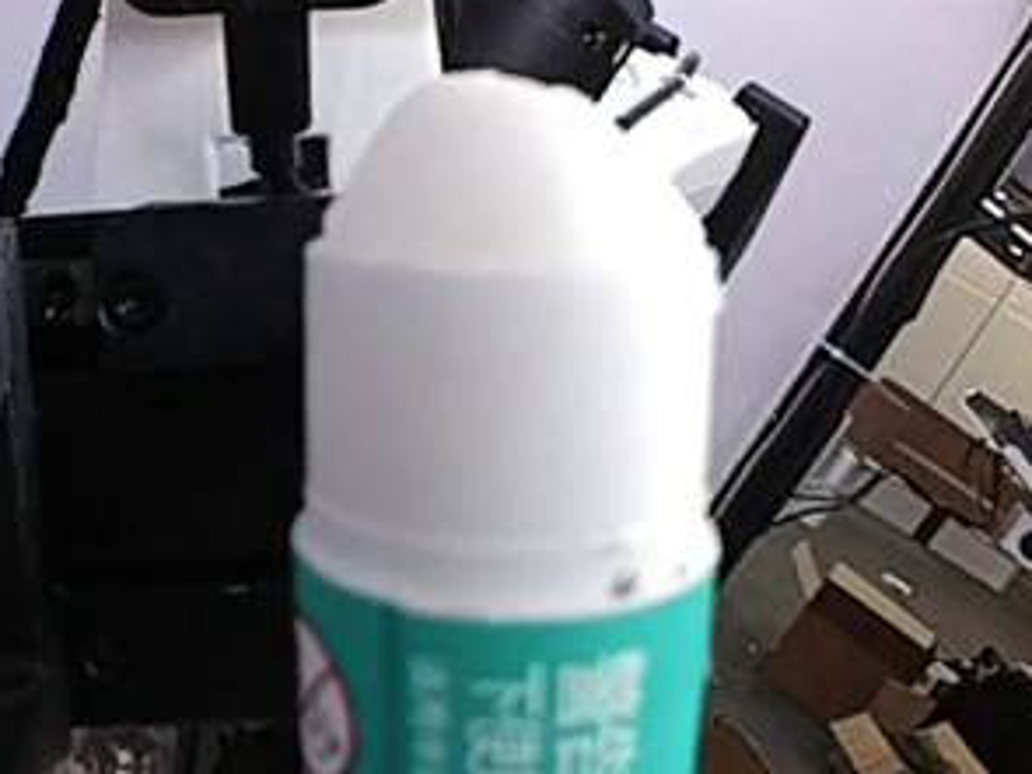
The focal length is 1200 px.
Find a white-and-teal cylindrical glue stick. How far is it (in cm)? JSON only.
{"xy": [509, 278], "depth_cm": 5.3}
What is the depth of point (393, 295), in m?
0.05
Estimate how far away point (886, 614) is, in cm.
360.2
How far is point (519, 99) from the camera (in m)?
0.06
